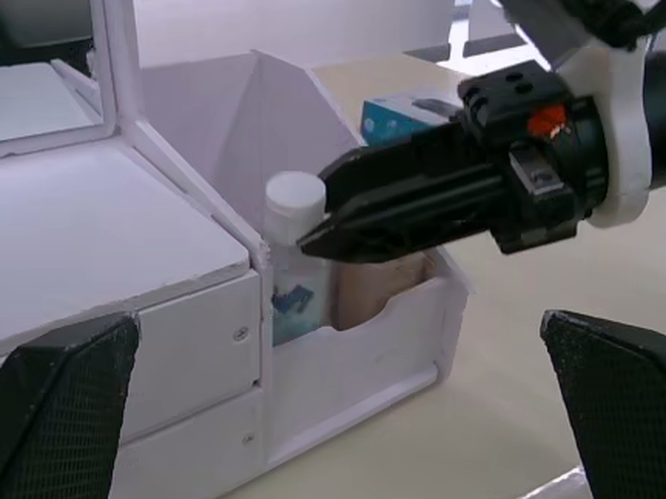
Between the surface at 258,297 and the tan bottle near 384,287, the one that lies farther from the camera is the tan bottle near 384,287.
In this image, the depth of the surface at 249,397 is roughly 0.232 m.
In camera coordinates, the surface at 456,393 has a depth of 0.323 m.
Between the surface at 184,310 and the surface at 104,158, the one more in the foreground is the surface at 184,310.
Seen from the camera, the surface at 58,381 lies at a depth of 0.067 m.
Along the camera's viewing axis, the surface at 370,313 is 0.297 m out.
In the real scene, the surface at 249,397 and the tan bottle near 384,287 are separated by 0.092 m, point to point.
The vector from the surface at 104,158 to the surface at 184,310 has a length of 0.109 m.
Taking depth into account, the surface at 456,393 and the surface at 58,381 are 0.280 m apart.
